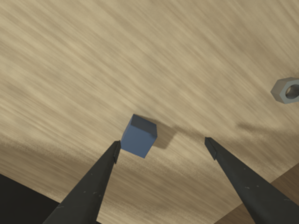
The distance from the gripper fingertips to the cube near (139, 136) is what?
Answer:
0.053 m
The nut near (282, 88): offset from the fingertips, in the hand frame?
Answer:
right 0.166 m, up 0.042 m and forward 0.066 m
